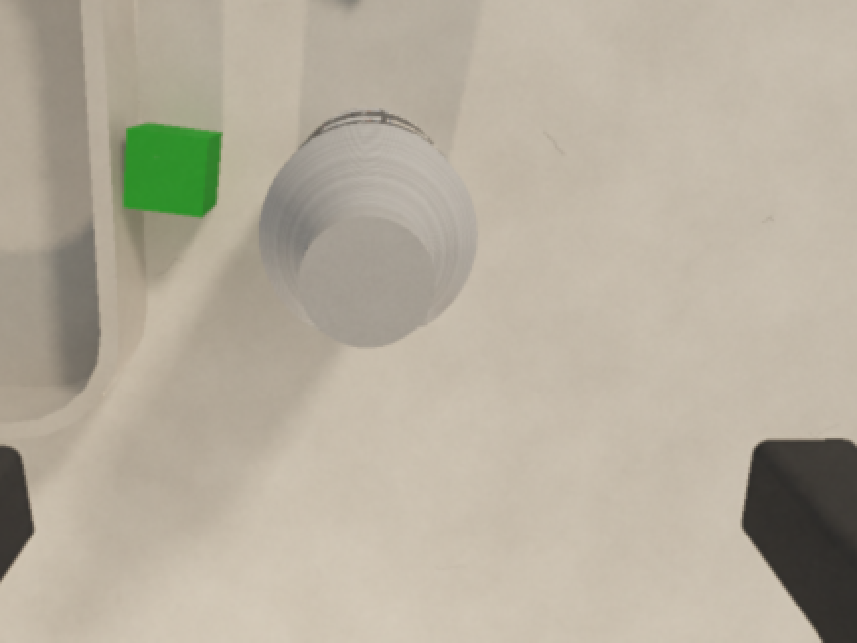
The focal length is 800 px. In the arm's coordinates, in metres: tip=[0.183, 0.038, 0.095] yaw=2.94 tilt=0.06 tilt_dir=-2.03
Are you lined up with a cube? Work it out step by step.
Cube: pixel (172, 170)
Where the gripper would land: (380, 325)
Error right in the picture ≈ -0.075 m
Error up in the picture ≈ 0.019 m
Picture right, in the arm's axes = (cos(yaw), sin(yaw)) = (cos(2.94), sin(2.94)) = (-0.980, 0.200)
Picture up, in the arm's axes = (-sin(yaw), cos(yaw)) = (-0.200, -0.980)
Move = error right * picture right + error up * picture up = -0.075 * (-0.980, 0.200) + 0.019 * (-0.200, -0.980) = (0.070, -0.034) m
New position = tip + move = (0.183, 0.038) + (0.070, -0.034) = (0.253, 0.004) m
Distance to move = sqrt(0.070^2 + (-0.034)^2) = 0.078 m
Lined up (within 0.02 m)? 0.078 >= 0.02, so no
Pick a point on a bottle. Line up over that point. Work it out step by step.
Bottle: pixel (368, 247)
Where the gripper would land: (380, 325)
Error right in the picture ≈ -0.002 m
Error up in the picture ≈ 0.017 m
Picture right, in the arm's axes = (cos(yaw), sin(yaw)) = (cos(2.94), sin(2.94)) = (-0.980, 0.200)
Picture up, in the arm's axes = (-sin(yaw), cos(yaw)) = (-0.200, -0.980)
Move = error right * picture right + error up * picture up = -0.002 * (-0.980, 0.200) + 0.017 * (-0.200, -0.980) = (-0.001, -0.017) m
New position = tip + move = (0.183, 0.038) + (-0.001, -0.017) = (0.182, 0.021) m
Distance to move = sqrt((-0.001)^2 + (-0.017)^2) = 0.017 m
Lined up already (within 0.02 m)? 0.017 < 0.02, so yes
